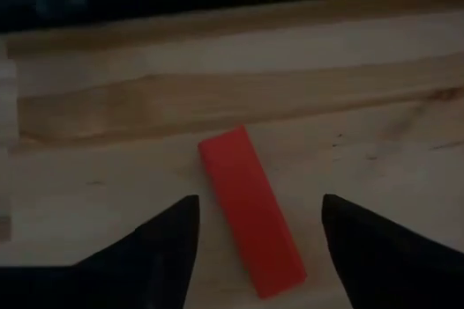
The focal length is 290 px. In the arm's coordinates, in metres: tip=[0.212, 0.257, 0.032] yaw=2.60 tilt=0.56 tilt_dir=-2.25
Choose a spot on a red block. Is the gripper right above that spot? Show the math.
Red block: at (251, 209)
Where the gripper would land: (252, 210)
Error right in the image ≈ 0.000 m
Error up in the image ≈ 0.000 m
Image right, in the arm's axes = (cos(yaw), sin(yaw)) = (cos(2.60), sin(2.60)) = (-0.857, 0.516)
Image up, in the arm's axes = (-sin(yaw), cos(yaw)) = (-0.516, -0.857)
Move = error right × image right + error up × image up = 0.000 × (-0.857, 0.516) + 0.000 × (-0.516, -0.857) = (0.000, 0.000) m
New position = tip + move = (0.212, 0.257) + (0.000, 0.000) = (0.212, 0.257) m
Distance to move = √(0.000² + 0.000²) = 0.000 m
Lined up (within 0.02 m)? 0.000 < 0.02, so yes
